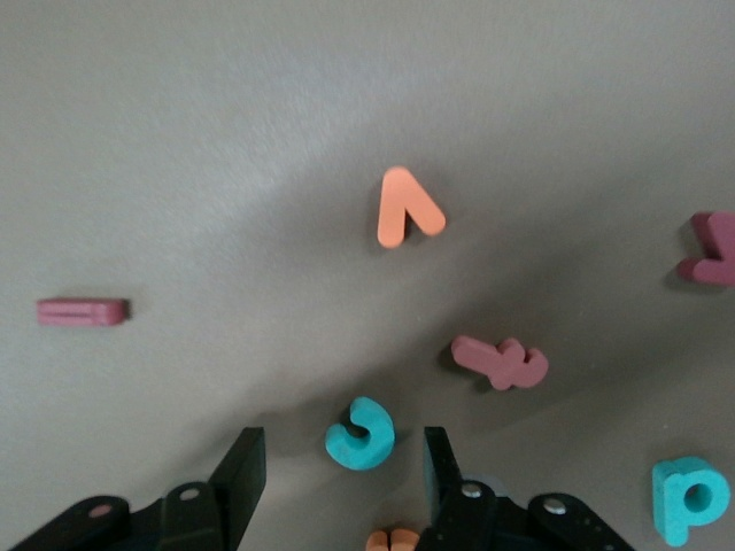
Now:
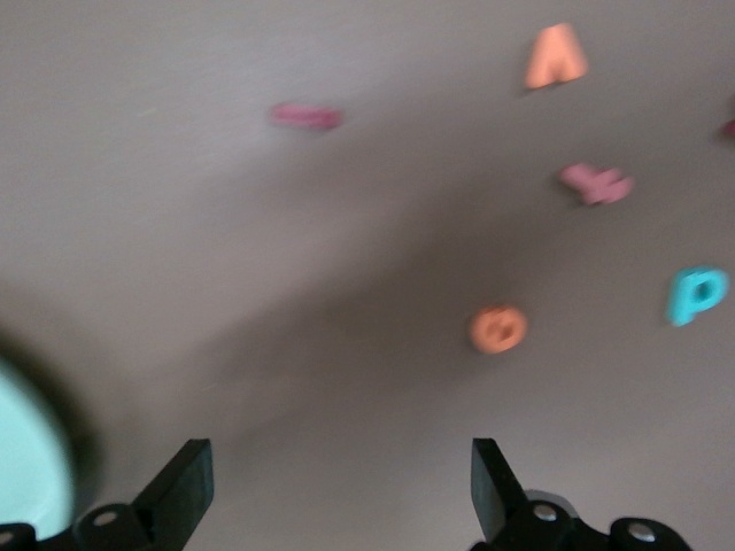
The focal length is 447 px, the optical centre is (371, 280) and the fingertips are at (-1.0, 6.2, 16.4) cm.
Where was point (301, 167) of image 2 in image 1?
[87, 370]
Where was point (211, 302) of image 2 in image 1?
out of view
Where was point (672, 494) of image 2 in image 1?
out of view
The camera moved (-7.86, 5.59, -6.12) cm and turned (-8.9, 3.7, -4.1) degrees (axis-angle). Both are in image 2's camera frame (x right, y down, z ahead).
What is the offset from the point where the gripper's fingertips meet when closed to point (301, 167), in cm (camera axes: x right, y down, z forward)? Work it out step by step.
Match in image 1: (87, 370)
Lens distortion: small
With the camera's turn undone = (87, 370) rotated by (8.9, -3.7, 4.1) degrees = (46, 280)
Shift in x = 46 - 301 = -255 px
Pixels from centre = 46 - 371 = -325 px
Depth = (focal length * move right - pixels from centre * move ahead) / shift = (447 * (-7.86) - (-325) * (-6.12)) / (-255) = (-3513.42 - 1989) / (-255) = -5502.42 / (-255) = 21.6 cm
Right of the camera = (x - centre x) * depth / focal length = (301 - 371) * 21.6 / 447 = -3.4 cm
Down from the camera = (y - centre y) * depth / focal length = (167 - 280) * 21.6 / 447 = -5.5 cm
From the fingertips = (right, down, depth) - fingertips = (-3.4, -5.5, 21.6) - (-1.0, 6.2, 16.4) = (-2.4, -11.7, 5.2) cm
Would closing now pinch that exact spot? no
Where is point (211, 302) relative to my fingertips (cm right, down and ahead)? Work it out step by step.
Match in image 1: out of view, so can't triangulate
Estimated depth ~ 23.5 cm
Right of the camera = (x - centre x) * depth / focal length = (211 - 371) * 23.5 / 447 = -8.4 cm
Down from the camera = (y - centre y) * depth / focal length = (302 - 280) * 23.5 / 447 = 1.2 cm
From the fingertips = (right, down, depth) - fingertips = (-8.4, 1.2, 23.5) - (-1.0, 6.2, 16.4) = (-7.4, -5.0, 7.1) cm
Would closing now pinch that exact spot? no
